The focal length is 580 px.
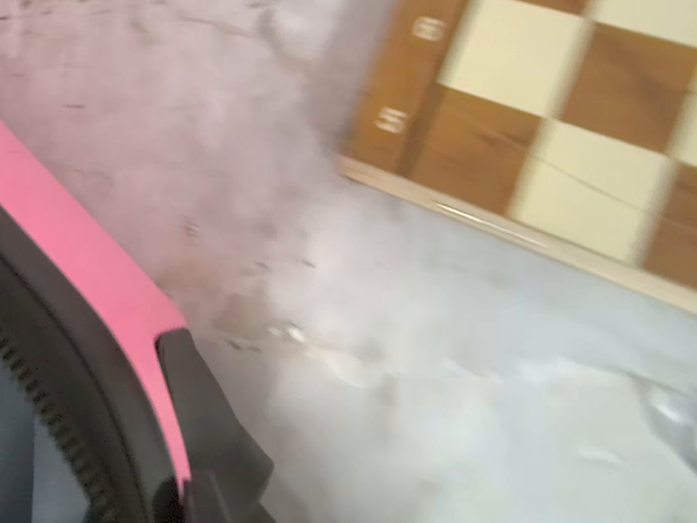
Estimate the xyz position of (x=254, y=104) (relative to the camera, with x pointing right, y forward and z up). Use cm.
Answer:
(-3.2, 19.4, 5.0)

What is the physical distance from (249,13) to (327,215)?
7.3cm

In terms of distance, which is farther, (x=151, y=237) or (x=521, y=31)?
(x=151, y=237)

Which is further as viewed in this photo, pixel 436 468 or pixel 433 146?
pixel 436 468

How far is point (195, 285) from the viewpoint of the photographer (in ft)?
0.626

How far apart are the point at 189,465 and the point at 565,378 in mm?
125

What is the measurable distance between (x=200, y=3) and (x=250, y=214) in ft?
0.249

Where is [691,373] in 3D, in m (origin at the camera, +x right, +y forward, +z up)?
(0.081, 0.189, -0.024)

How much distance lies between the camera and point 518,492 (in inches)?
7.36

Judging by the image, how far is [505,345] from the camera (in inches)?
7.45

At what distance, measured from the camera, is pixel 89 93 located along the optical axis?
0.196 metres

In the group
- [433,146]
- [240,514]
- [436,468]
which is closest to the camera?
[240,514]

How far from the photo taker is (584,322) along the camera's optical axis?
190 mm

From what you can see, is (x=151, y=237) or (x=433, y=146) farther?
(x=151, y=237)

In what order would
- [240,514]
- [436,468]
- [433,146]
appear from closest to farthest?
[240,514], [433,146], [436,468]

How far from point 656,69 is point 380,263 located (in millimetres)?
80

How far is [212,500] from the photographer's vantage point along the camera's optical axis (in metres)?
0.088

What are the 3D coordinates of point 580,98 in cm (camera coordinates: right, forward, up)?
(5.3, 16.3, 3.8)

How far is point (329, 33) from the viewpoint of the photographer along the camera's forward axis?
195 millimetres

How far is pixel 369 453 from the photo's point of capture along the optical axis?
0.188 meters

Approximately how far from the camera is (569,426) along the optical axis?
188mm

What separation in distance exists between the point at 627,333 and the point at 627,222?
0.039 m

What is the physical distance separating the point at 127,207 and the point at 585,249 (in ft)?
0.436
